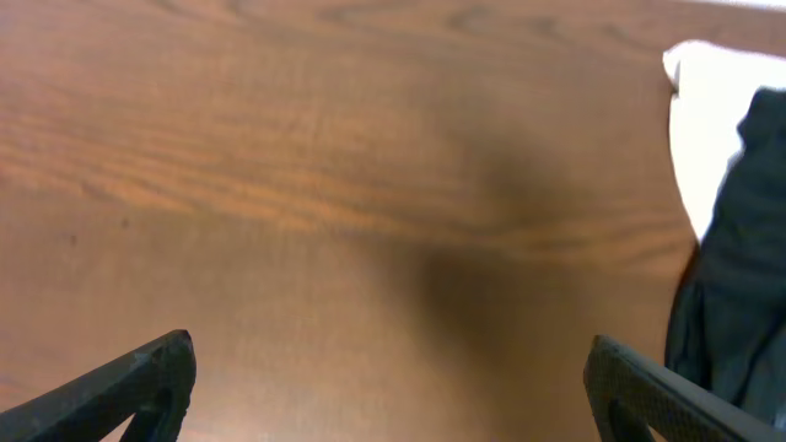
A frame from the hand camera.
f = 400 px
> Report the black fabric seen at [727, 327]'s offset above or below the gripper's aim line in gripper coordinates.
115 millimeters down
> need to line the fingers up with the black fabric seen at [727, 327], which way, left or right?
Right
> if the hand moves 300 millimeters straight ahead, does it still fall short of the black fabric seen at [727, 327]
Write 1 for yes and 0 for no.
0
